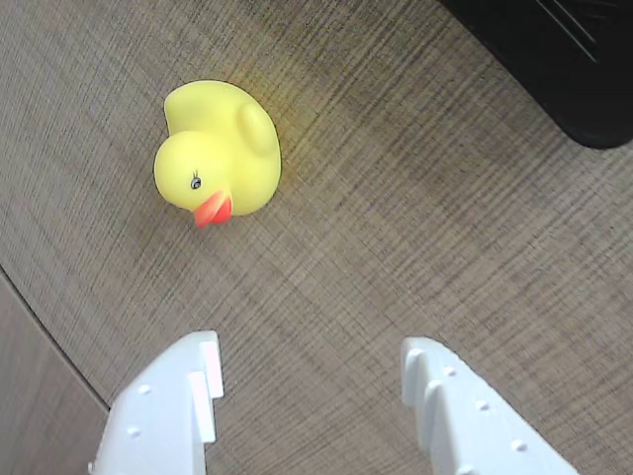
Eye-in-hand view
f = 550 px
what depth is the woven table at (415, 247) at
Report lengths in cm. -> 13.0 cm
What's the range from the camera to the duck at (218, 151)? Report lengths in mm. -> 125 mm
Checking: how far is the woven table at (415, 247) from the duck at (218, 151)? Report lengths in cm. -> 5.3 cm
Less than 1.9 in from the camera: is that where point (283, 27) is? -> No
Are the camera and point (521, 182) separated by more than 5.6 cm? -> Yes
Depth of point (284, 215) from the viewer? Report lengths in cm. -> 14.2 cm
